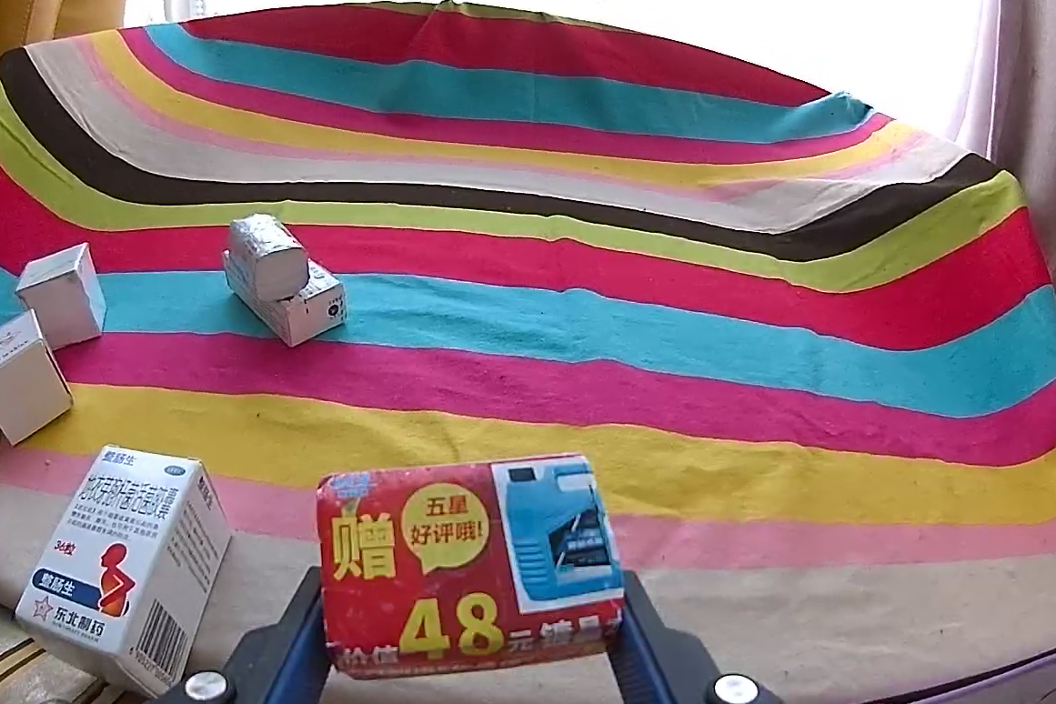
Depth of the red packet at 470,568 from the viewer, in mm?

102 millimeters.

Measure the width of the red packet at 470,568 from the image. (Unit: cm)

5.7 centimeters.

